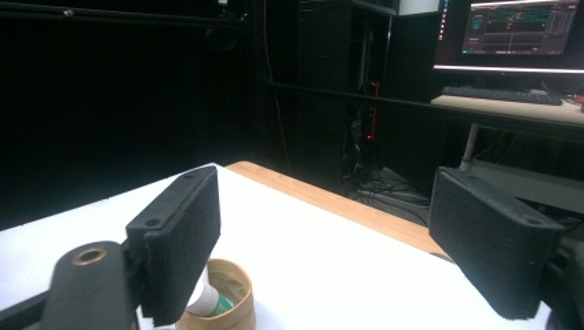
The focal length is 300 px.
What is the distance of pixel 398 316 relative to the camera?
13.39 inches

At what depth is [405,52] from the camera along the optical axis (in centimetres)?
189.7

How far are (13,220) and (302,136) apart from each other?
1.249 m

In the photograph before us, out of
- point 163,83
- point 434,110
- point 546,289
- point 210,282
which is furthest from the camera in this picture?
point 163,83

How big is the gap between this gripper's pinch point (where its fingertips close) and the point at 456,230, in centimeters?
4.8

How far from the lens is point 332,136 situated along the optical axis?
1668mm

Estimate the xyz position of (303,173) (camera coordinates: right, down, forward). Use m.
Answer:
(0.062, 0.052, 1.723)

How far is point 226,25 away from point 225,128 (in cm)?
50.8

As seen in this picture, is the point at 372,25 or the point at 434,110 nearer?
the point at 434,110

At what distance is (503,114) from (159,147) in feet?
4.455

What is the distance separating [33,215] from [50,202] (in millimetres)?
62

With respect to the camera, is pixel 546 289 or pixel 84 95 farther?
pixel 84 95

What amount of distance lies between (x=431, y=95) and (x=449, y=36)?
436 millimetres

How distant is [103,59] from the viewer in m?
1.125

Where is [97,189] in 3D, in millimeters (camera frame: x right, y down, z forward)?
(-796, 98, 1208)

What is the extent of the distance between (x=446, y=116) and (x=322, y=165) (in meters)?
0.777

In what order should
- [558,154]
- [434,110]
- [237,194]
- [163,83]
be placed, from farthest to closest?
[558,154] > [163,83] > [434,110] > [237,194]

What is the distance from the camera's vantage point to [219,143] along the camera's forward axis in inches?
63.10

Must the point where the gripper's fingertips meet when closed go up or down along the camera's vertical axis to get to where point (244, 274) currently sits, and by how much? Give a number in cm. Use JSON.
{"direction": "down", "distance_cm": 10.2}

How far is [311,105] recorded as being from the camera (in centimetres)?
160.2

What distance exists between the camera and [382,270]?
16.22 inches

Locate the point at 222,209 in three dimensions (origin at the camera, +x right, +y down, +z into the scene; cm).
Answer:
(-13.1, 8.3, 55.7)

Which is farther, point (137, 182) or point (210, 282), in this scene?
point (137, 182)

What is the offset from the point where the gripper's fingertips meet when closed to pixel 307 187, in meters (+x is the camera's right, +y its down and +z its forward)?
(0.025, 0.045, 0.573)

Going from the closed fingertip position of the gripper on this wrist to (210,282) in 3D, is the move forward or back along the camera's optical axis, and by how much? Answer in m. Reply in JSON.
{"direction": "forward", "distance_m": 0.209}

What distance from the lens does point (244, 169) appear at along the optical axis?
2.536 ft

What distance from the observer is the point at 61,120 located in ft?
3.508
